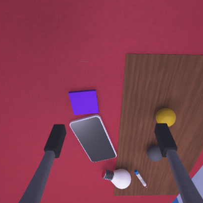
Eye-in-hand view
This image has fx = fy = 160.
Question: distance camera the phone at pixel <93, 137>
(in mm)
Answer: ~386 millimetres

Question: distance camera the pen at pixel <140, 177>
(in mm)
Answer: ~472 millimetres

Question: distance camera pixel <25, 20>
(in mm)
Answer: ~263 millimetres

